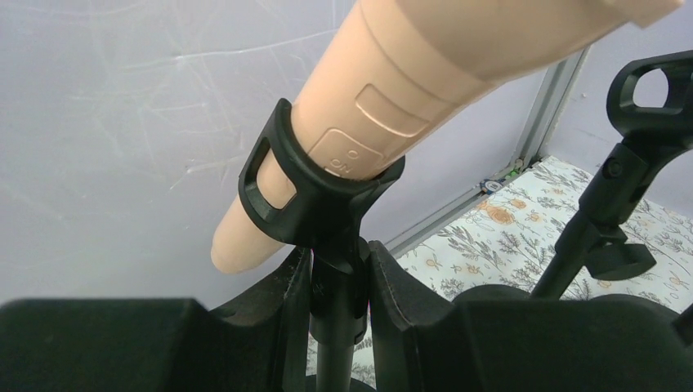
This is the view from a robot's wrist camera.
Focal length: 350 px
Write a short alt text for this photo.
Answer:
A peach-coloured microphone rests in a black clip on a stand, with dark gripper fingers in front and an empty clip to the right.
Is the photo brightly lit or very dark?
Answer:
Brightly lit
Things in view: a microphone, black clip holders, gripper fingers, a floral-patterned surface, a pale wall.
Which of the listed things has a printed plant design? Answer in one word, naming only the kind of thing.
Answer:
Surface
Looking at this photo, what's the depth of the spot at 318,176? [centimetres] Digits only.
Answer:
9.6
